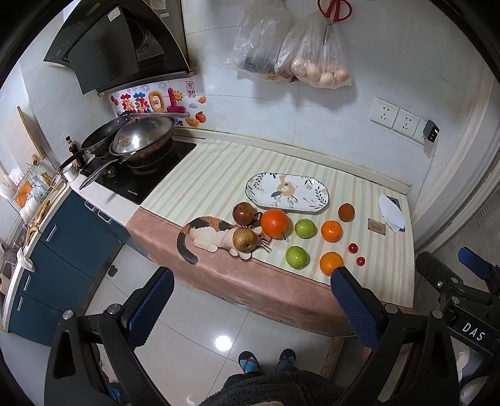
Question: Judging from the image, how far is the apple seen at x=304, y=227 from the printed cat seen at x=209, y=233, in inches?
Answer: 10.8 in

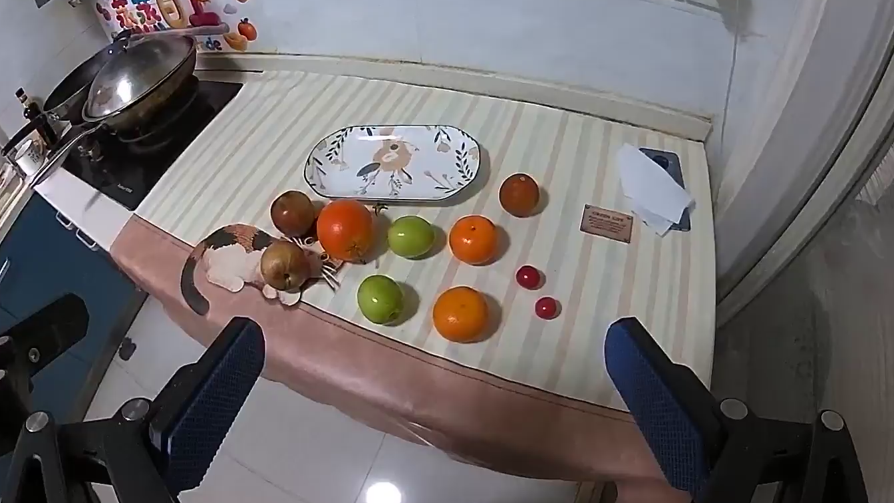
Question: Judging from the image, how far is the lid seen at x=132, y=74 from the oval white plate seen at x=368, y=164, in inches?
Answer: 22.4 in

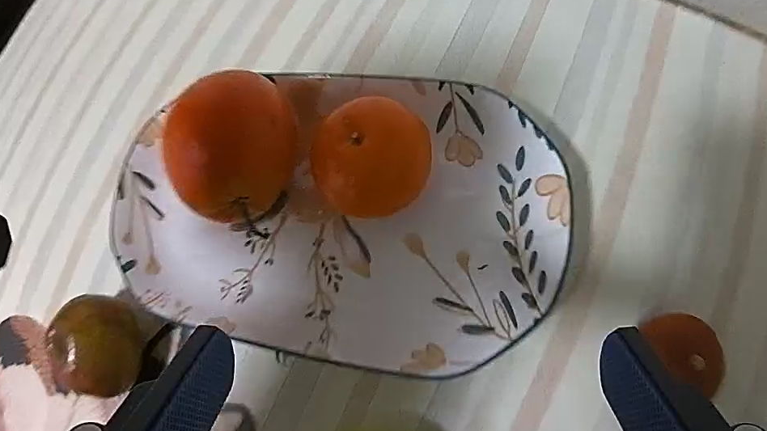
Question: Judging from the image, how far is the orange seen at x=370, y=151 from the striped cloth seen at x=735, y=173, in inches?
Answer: 8.4 in

